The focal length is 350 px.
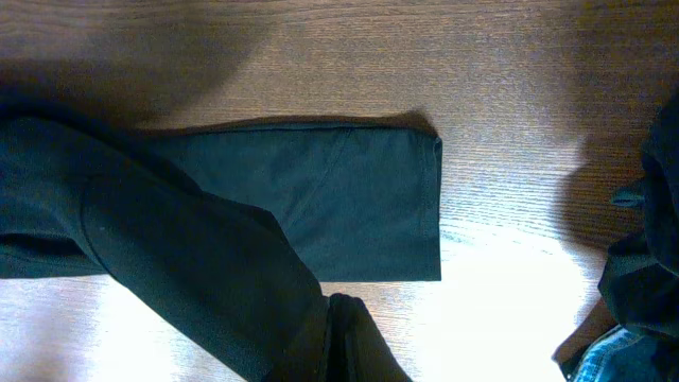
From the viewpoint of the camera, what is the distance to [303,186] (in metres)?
0.28

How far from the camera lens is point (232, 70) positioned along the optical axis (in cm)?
25.8

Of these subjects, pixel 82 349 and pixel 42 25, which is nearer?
pixel 42 25

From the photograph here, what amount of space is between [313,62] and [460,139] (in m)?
0.12

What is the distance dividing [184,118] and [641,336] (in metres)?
0.39

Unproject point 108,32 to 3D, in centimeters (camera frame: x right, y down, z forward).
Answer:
(-17.6, -12.2, 26.3)

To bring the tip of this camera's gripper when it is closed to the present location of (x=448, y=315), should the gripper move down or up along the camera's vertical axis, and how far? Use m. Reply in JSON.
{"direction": "down", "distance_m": 0.074}

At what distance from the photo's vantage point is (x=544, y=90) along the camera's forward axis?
0.23 m

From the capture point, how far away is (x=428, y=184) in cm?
26.1

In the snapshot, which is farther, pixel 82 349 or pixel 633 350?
pixel 82 349

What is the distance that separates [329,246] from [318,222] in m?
0.02

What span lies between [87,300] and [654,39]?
527 mm

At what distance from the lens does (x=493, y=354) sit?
30.3cm

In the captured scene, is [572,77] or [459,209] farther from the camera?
[459,209]

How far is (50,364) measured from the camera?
1.324 feet

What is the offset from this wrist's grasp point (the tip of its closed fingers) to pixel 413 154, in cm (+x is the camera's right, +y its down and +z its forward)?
(5.7, -6.1, 15.8)

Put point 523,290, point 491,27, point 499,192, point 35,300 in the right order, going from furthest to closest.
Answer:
point 35,300 → point 523,290 → point 499,192 → point 491,27

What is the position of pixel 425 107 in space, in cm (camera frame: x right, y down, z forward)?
(6.4, -5.9, 24.5)

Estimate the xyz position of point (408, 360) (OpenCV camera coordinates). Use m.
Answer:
(0.068, 0.159, 0.319)

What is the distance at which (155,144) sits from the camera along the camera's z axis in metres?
0.29

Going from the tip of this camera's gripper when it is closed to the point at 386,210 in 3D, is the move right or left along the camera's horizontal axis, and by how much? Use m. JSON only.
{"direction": "right", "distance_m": 0.040}

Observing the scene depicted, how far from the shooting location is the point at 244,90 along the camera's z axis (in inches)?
10.29

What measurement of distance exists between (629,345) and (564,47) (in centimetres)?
22.8

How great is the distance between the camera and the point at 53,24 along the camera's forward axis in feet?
0.88

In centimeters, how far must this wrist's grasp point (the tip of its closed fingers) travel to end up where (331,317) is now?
1.7

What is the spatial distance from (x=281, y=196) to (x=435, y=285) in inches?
5.88

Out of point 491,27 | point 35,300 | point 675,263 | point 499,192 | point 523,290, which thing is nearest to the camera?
point 675,263
